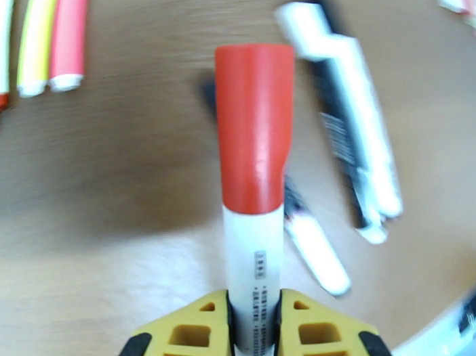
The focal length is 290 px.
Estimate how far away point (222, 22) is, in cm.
13.8
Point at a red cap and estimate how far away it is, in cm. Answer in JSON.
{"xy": [255, 74], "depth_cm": 5.5}
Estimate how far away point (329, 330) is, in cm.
6.6
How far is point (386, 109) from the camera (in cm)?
17.0
